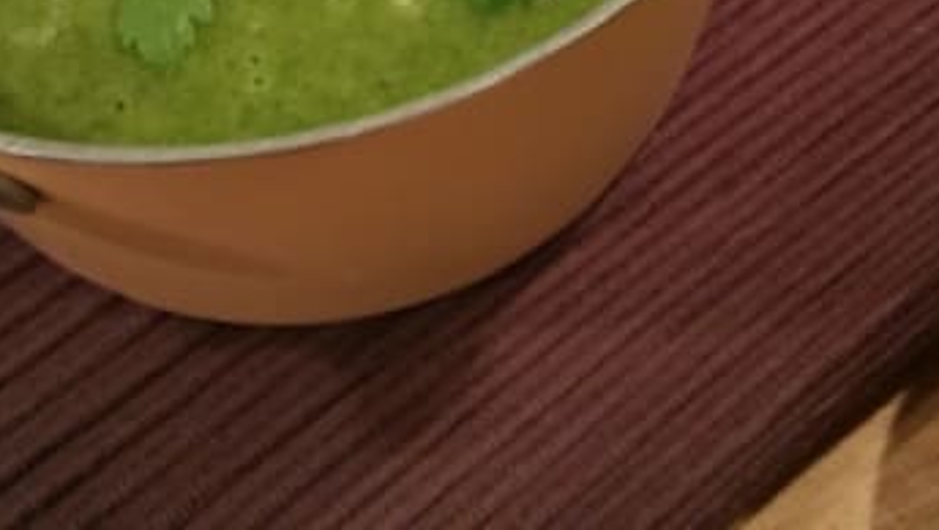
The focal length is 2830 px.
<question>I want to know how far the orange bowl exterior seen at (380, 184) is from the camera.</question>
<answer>16.9 inches</answer>
